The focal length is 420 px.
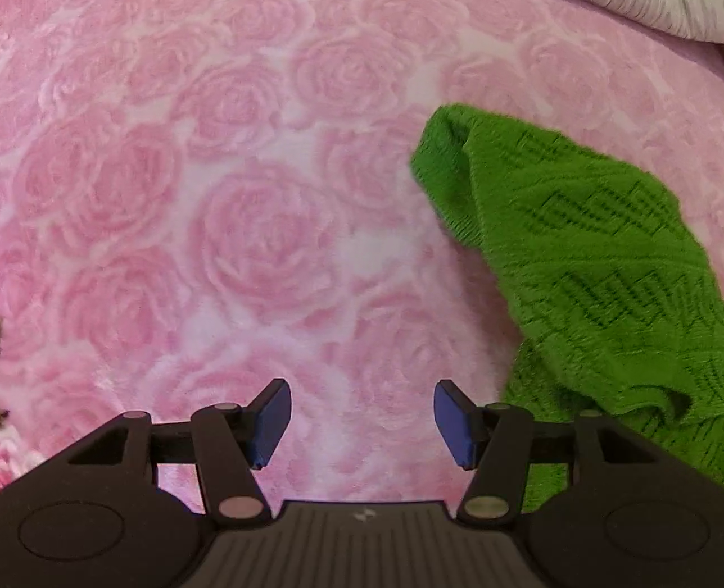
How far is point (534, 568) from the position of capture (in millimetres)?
47

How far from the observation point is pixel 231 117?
365mm

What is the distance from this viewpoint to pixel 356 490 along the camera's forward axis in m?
0.270

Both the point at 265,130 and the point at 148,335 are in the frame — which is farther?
the point at 265,130

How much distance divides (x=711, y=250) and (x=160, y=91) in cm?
64.7

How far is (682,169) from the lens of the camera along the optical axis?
0.402 metres

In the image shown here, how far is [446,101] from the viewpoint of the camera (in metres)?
0.393

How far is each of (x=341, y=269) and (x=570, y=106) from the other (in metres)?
0.334

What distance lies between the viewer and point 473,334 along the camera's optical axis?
0.315 metres

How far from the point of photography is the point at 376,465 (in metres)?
0.276

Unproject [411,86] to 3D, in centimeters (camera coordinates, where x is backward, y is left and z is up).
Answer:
(-39.5, -5.1, 21.4)

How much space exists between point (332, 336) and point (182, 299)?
119 mm

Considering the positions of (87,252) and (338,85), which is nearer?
(87,252)

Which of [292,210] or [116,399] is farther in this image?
[292,210]

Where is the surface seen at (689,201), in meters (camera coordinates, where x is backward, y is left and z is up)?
(-0.388, -0.397, 0.111)

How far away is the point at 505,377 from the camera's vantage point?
30.3 cm

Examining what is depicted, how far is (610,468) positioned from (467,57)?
1.544 feet

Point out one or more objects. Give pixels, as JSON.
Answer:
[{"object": "garment", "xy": [597, 265]}]
